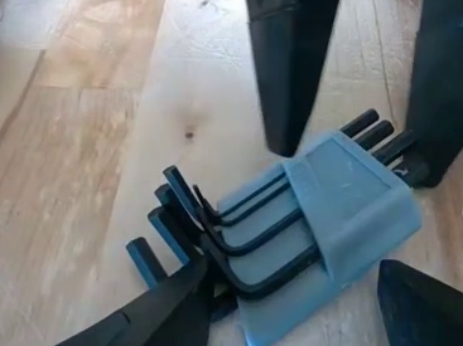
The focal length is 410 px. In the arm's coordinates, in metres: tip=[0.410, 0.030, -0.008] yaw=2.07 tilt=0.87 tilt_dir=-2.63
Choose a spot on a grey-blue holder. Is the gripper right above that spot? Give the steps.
Grey-blue holder: pixel (343, 213)
Spot straight below the gripper: (301, 279)
Offset right in the picture: about 0.010 m
Offset up in the picture: about 0.013 m
Picture right, in the arm's axes = (cos(yaw), sin(yaw)) = (cos(2.07), sin(2.07)) = (-0.479, 0.878)
Picture up, in the arm's axes = (-sin(yaw), cos(yaw)) = (-0.878, -0.479)
Move = offset right * picture right + offset up * picture up = 0.010 * (-0.479, 0.878) + 0.013 * (-0.878, -0.479) = (-0.016, 0.003) m
New position = tip + move = (0.410, 0.030) + (-0.016, 0.003) = (0.394, 0.033) m
Length of the move = sqrt((-0.016)^2 + 0.003^2) = 0.016 m
Lined up (within 0.02 m)? 0.016 < 0.02, so yes
